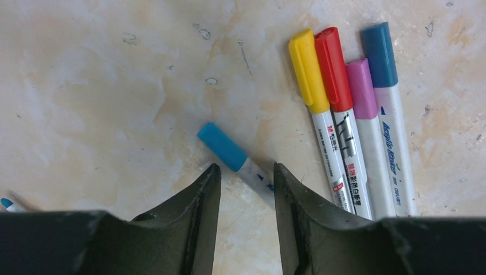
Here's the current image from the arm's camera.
Prompt: What is the length of the purple cap at <356, 68> at its widest or tallest, whichever is longer?
A: 3.1 cm B: 12.5 cm C: 6.2 cm
Response: A

Prompt: Ignore everything else; how wide is the yellow cap at <301, 45>?
A: 11.6 cm B: 2.5 cm C: 1.1 cm D: 5.4 cm
Response: C

Prompt: how far away is the yellow cap at <301, 45> from the camera in this shot
A: 6.9 cm B: 20.3 cm C: 11.8 cm D: 34.8 cm
Response: C

Prompt: Jaw opening for the purple cap at <356, 68> in centimetres?
Response: 1.1 cm

Prompt: Please, the length of the blue cap at <375, 35>?
A: 4.8 cm B: 3.0 cm C: 1.9 cm
Response: B

Prompt: Next: overall length of the yellow cap at <301, 45>.
A: 0.9 cm B: 1.9 cm C: 4.0 cm
Response: C

